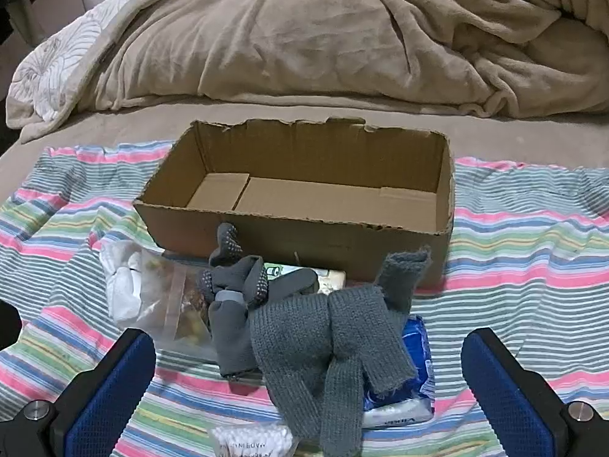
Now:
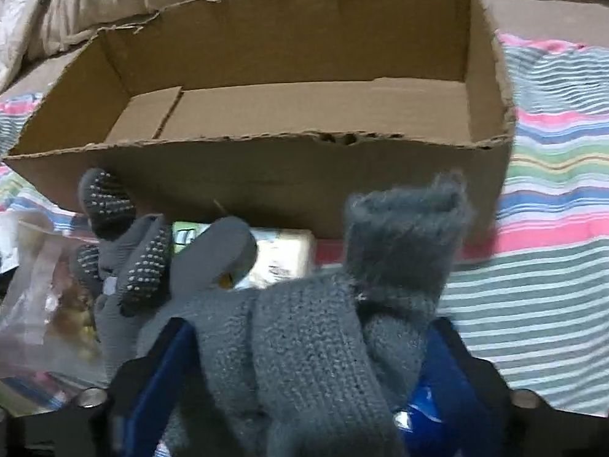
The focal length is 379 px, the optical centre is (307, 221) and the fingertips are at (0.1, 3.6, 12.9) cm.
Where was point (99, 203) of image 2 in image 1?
[225, 245]
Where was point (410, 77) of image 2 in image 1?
[403, 188]
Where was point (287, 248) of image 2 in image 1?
[334, 279]
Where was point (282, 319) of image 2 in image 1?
[351, 304]
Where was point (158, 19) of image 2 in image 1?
[243, 126]
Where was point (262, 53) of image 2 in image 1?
[313, 163]
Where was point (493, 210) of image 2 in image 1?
[443, 268]
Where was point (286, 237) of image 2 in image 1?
[332, 273]
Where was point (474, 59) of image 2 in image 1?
[442, 182]
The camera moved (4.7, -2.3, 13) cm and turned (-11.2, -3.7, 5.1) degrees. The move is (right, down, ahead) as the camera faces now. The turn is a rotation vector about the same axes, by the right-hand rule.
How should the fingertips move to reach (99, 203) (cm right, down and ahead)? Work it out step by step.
Same point in image 1: (225, 245)
Lens distortion: too large to triangulate
Depth by eye ≈ 14.7 cm
Right of the camera ≈ -9.1 cm
Down from the camera ≈ -0.8 cm
Offset = (right, down, depth) - fingertips = (-9.1, -0.8, 14.7) - (0.1, 3.6, 12.9) = (-9.2, -4.4, 1.8) cm
Is that point where the fingertips would close? no
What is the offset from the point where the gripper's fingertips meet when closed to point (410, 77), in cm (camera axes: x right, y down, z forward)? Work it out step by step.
Same point in image 1: (403, 188)
Lens distortion: too large to triangulate
Depth by eye ≈ 20.7 cm
Right of the camera ≈ 6.1 cm
Down from the camera ≈ -8.5 cm
Offset = (right, down, depth) - fingertips = (6.1, -8.5, 20.7) - (0.1, 3.6, 12.9) = (6.0, -12.1, 7.8) cm
Is that point where the fingertips would close? no
